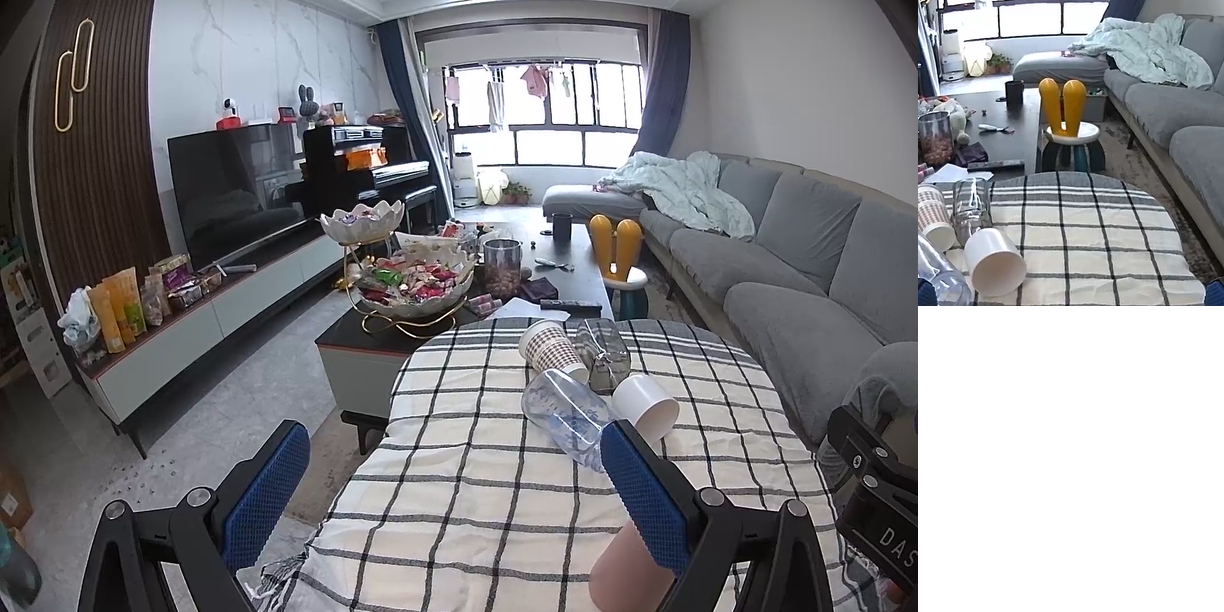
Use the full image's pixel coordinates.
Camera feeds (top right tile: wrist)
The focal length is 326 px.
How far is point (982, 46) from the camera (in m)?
4.377
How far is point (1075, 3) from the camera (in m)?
4.220
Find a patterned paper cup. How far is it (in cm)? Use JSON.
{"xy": [929, 213], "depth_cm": 43.0}
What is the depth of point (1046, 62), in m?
2.516
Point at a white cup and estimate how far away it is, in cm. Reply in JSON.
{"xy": [995, 260], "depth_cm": 35.1}
